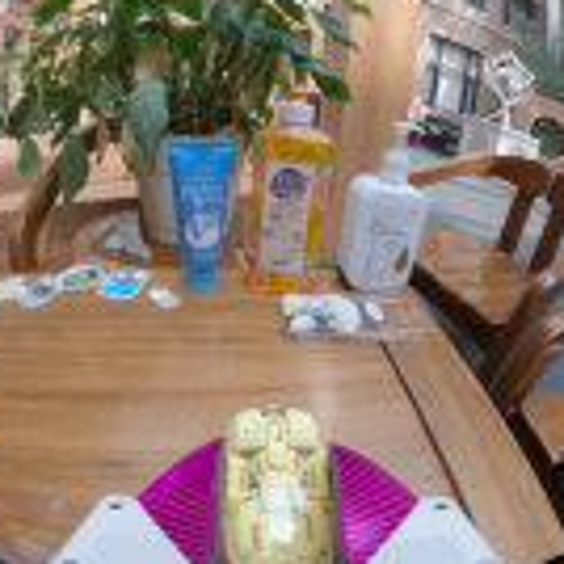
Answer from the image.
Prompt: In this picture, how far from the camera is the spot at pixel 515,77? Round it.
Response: ~172 in

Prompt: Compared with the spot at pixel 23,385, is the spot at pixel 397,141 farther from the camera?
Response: yes

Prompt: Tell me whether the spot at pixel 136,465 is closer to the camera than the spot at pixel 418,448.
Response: yes

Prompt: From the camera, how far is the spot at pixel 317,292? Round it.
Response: ~17 in

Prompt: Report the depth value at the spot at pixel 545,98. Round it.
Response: ~180 in

